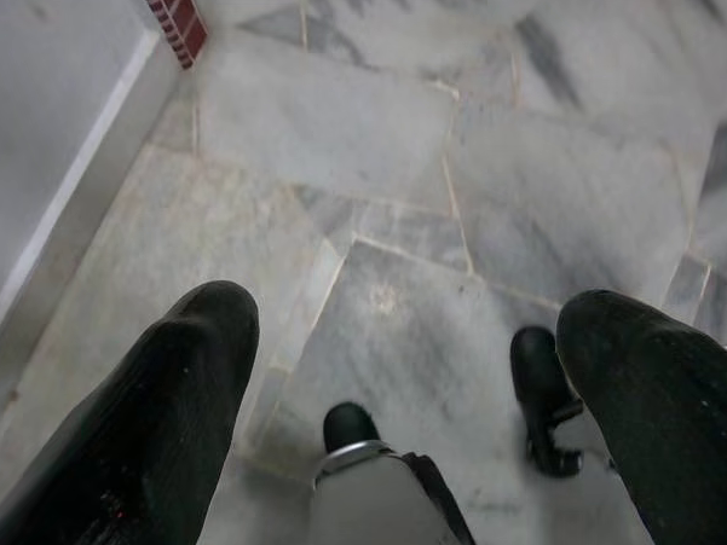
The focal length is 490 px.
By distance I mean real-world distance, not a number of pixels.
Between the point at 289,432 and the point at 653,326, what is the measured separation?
610 millimetres

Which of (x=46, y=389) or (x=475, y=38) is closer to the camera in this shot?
(x=46, y=389)

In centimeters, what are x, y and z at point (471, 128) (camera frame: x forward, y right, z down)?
(71.6, 15.9, -21.1)

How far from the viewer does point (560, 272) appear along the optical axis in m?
0.681

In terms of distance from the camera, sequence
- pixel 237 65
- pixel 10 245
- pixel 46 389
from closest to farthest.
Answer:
pixel 10 245
pixel 46 389
pixel 237 65

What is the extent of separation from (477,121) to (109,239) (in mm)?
545

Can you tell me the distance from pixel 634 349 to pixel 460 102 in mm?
707

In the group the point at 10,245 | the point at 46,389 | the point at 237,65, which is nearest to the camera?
the point at 10,245

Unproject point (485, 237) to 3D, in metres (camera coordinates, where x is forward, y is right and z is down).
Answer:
(0.688, 0.173, -0.049)

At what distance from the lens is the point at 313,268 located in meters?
0.676

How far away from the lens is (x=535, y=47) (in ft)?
2.436

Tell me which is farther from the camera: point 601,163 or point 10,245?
point 601,163

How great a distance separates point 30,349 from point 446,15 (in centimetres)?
75.2

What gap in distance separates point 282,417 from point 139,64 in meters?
0.489

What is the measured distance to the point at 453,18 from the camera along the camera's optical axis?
748mm

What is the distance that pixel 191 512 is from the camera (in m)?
0.071

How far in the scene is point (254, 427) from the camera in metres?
0.637

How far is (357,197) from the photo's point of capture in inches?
27.34

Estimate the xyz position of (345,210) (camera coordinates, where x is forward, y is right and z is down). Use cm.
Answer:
(69.1, -2.4, -8.6)

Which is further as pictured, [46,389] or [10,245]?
[46,389]

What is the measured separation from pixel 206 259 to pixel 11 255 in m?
0.216

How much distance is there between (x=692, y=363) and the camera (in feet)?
0.220

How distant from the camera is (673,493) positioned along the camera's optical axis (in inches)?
2.67
